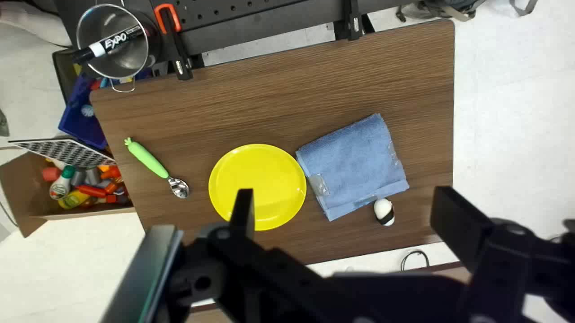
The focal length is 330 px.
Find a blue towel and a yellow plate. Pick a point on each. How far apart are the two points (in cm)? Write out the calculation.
Blue towel: at (350, 164), depth ≈ 61.7 cm
Yellow plate: at (258, 167), depth ≈ 62.6 cm
Difference in the image plane ≈ 17.3 cm
Depth difference = 62.6 - 61.7 = 0.9 cm
Total distance = √(difference in the image plane² + depth difference²) = √(17.3² + 0.9²) = 17.3 cm
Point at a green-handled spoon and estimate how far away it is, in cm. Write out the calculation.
Position in the image: (180, 189)
Edge pixels: (127, 138), (187, 196)
Apparent size = √((187 - 127)² + (196 - 138)²) = 83 px
Physical size ≈ 14.9 cm
Distance = focal length × physical size / apparent size = 330 × 14.9 / 83 = 59.2 cm
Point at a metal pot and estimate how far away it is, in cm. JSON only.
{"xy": [106, 18], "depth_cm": 51.3}
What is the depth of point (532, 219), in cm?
156.2
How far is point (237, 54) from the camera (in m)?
1.04
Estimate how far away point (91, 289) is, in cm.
163.8
